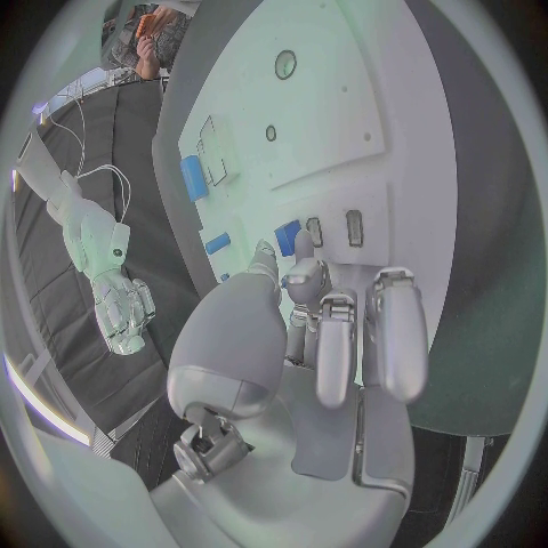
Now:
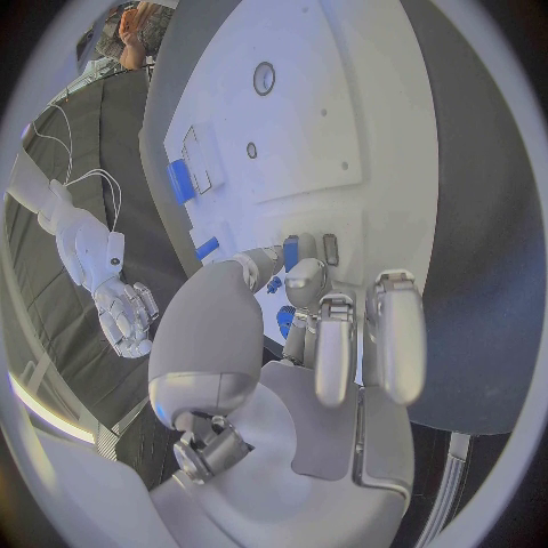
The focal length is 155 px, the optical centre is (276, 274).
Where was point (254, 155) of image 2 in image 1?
[273, 138]
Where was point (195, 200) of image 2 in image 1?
[207, 197]
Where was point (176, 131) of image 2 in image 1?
[191, 129]
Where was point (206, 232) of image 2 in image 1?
[216, 228]
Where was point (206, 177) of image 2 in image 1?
[221, 167]
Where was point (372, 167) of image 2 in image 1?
[393, 139]
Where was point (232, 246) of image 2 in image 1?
[244, 240]
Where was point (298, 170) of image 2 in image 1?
[319, 147]
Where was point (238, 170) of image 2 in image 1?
[255, 157]
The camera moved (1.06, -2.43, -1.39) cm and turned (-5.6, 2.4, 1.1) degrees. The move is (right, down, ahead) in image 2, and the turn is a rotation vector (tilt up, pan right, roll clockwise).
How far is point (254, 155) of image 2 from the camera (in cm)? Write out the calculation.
Match in image 1: (273, 138)
Lens distortion: too large to triangulate
Estimated depth ≈ 12.6 cm
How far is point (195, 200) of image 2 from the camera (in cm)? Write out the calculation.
Match in image 1: (207, 197)
Lens distortion: too large to triangulate
Estimated depth ≈ 25.2 cm
